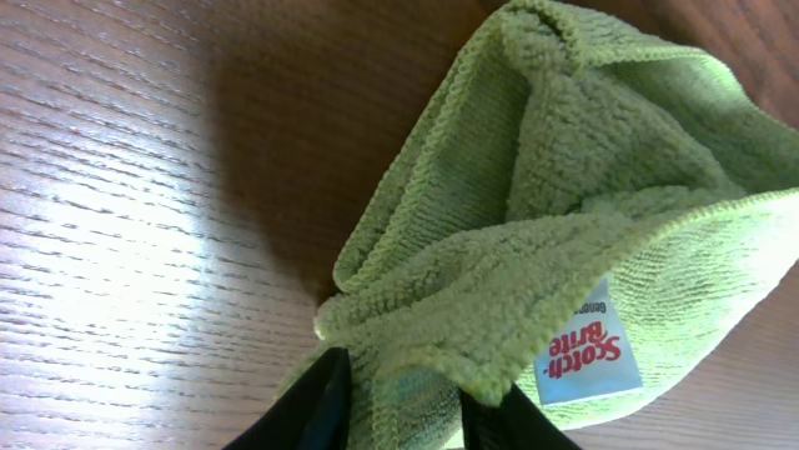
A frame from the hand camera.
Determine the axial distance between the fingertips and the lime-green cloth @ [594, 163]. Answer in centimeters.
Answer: About 3 centimeters.
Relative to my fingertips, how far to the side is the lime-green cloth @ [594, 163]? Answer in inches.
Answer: 2 inches right, more or less.
